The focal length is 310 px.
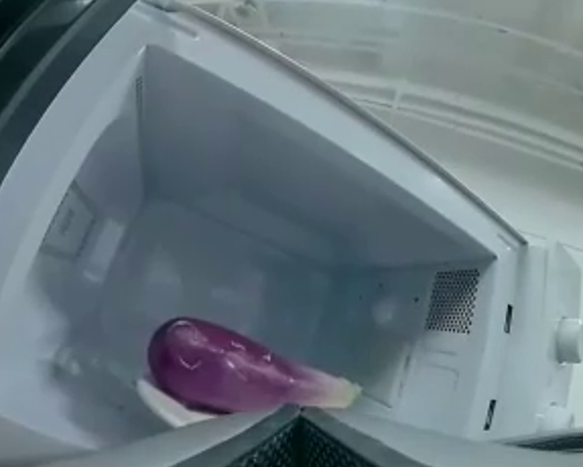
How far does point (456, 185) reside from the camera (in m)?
0.20

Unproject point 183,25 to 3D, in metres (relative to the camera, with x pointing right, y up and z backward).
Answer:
(-0.055, 0.106, -0.137)

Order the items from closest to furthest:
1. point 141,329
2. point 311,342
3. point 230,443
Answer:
point 230,443 < point 141,329 < point 311,342

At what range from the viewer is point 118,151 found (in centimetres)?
20.1

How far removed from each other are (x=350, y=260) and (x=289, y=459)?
293mm

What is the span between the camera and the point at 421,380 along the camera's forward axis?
0.23 metres

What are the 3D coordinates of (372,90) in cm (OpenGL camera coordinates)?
(62.5, 113.1, -224.7)

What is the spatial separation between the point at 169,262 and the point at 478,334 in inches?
13.19

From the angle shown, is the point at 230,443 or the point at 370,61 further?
the point at 370,61

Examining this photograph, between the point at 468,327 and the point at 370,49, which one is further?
the point at 370,49

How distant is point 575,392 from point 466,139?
90.30 inches

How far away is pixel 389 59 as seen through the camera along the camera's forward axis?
2.49 meters

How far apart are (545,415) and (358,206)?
224mm

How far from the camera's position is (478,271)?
0.23 meters

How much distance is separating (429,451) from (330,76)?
2612mm

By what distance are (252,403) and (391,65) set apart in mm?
3019

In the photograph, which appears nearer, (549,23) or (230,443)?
(230,443)

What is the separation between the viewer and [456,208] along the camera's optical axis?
0.648ft

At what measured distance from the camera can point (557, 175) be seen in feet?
7.29

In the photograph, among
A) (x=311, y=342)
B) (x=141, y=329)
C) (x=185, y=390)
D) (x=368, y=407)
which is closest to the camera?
(x=185, y=390)

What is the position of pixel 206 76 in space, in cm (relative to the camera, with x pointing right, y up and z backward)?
(-4.3, 7.8, -14.2)

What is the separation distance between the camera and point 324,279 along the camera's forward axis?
423 mm

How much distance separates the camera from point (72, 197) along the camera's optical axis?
19.8 centimetres
